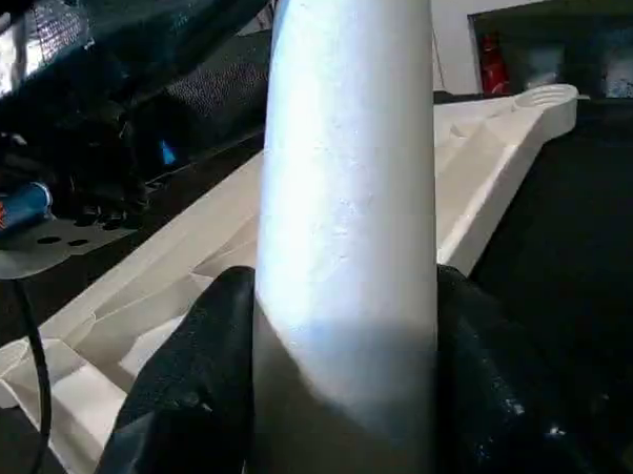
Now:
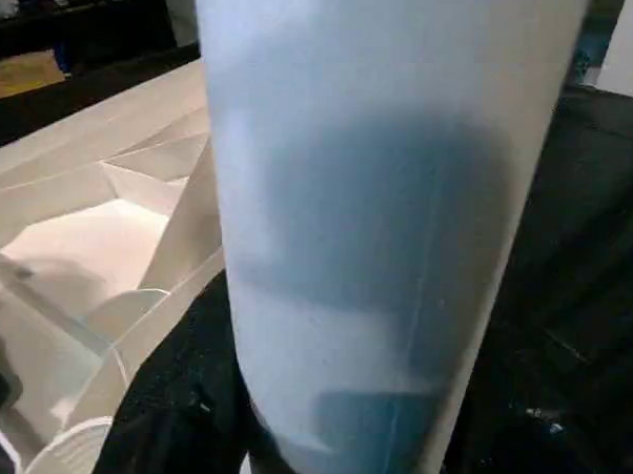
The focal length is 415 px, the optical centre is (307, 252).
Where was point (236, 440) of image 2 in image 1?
on the gripper
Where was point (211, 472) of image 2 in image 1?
on the gripper
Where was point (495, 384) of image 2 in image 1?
on the gripper
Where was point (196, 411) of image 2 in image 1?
on the gripper
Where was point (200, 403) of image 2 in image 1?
on the gripper
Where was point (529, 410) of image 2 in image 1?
on the gripper
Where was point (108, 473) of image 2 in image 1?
on the gripper
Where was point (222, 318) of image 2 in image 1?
on the gripper
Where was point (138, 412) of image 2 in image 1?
on the gripper
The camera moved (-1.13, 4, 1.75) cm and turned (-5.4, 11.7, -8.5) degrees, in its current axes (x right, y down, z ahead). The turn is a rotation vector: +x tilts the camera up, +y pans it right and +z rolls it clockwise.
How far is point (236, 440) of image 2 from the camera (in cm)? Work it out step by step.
Same point in image 1: it moves with the camera, so can't triangulate
Depth by eye ≈ 7.3 cm
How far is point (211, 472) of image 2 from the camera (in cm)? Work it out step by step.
Same point in image 1: it moves with the camera, so can't triangulate
Depth by eye ≈ 6.7 cm
